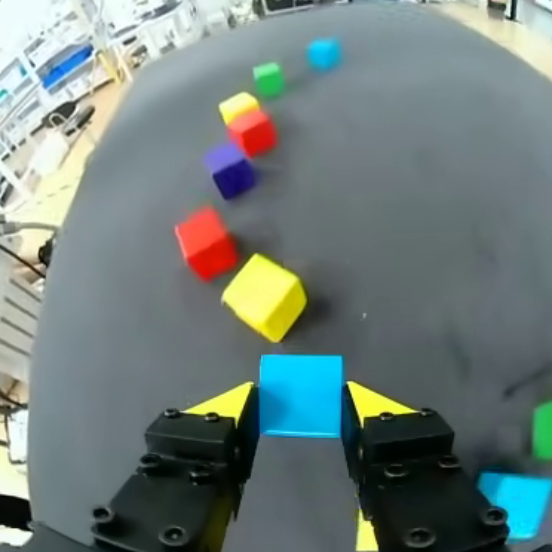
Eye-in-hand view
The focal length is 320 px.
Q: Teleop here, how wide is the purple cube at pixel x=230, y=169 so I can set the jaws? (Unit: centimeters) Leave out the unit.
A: 3.1
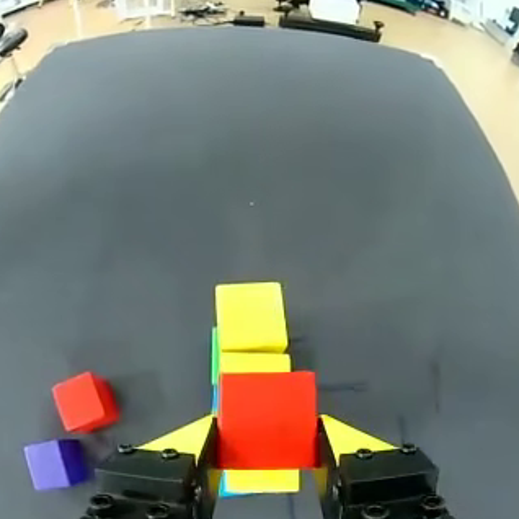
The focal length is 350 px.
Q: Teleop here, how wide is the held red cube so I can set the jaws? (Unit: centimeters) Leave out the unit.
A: 3.0
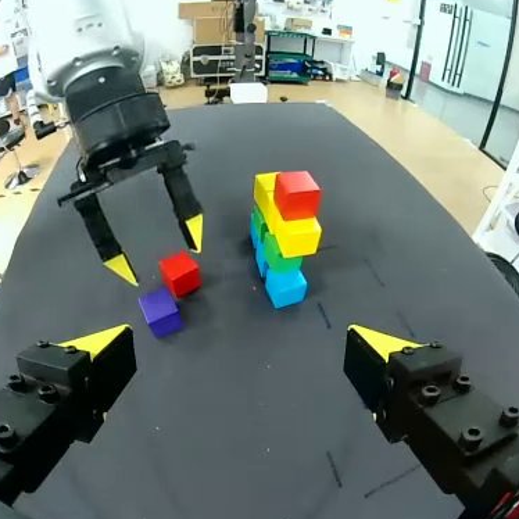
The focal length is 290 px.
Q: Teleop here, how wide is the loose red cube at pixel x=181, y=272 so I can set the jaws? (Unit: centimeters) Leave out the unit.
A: 3.7
